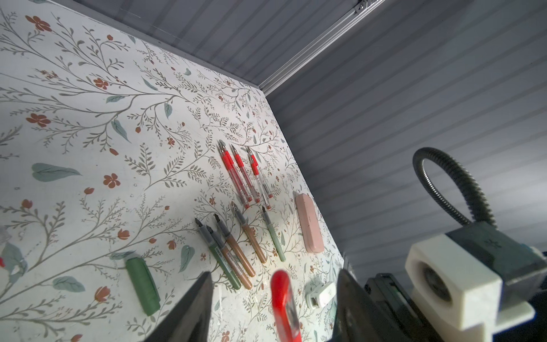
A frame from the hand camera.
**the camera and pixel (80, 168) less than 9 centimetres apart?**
no

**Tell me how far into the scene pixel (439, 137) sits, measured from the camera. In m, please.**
Around 0.614 metres.

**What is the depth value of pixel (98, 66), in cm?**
26.2 centimetres or so.

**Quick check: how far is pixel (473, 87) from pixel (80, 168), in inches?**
Around 35.5 inches, point to point.

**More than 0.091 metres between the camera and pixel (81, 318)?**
yes

